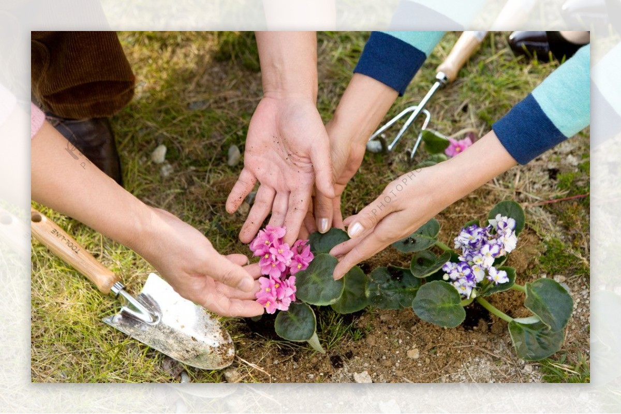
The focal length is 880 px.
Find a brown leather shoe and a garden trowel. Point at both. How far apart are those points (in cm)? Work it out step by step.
Brown leather shoe: pixel (92, 142), depth ≈ 118.8 cm
Garden trowel: pixel (148, 307), depth ≈ 107.2 cm
Gap in the image plane ≈ 23.1 cm
Depth gap = 118.8 - 107.2 = 11.6 cm
Total distance = √(gap in the image plane² + depth gap²) = √(23.1² + 11.6²) = 25.8 cm
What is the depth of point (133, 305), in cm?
107.7
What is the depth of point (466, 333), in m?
1.047
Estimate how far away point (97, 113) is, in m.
1.194
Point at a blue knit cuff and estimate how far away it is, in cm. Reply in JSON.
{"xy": [527, 131], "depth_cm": 96.2}
